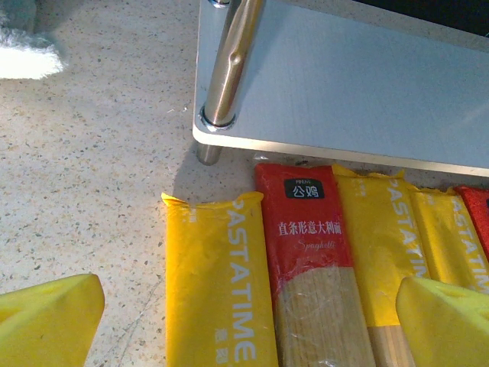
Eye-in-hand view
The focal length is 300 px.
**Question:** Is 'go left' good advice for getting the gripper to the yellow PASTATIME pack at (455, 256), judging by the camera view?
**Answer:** No

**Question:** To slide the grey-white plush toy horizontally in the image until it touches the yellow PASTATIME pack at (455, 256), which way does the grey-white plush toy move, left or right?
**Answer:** Right

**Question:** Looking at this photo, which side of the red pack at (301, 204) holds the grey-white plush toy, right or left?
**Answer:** Left

